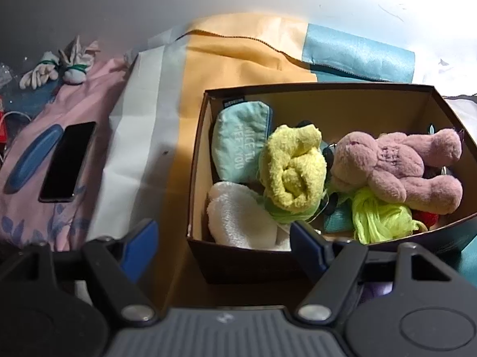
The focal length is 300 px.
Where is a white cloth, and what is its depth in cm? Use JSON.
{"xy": [243, 223], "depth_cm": 27.3}
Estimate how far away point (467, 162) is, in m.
0.279
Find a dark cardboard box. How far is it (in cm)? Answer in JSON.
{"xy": [470, 227], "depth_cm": 22.1}
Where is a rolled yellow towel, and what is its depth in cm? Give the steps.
Pixel: (295, 174)
Edge pixels: (291, 128), (293, 212)
Span in pixels = sqrt((293 - 291)**2 + (212 - 128)**2) = 84 px
Actual span ~ 7.4 cm
Distance from the camera = focal length * actual span / span in pixels = 300 * 7.4 / 84 = 26.4 cm
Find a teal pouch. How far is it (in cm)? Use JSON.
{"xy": [239, 146], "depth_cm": 37.8}
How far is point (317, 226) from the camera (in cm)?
33.7
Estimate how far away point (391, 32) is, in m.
0.522
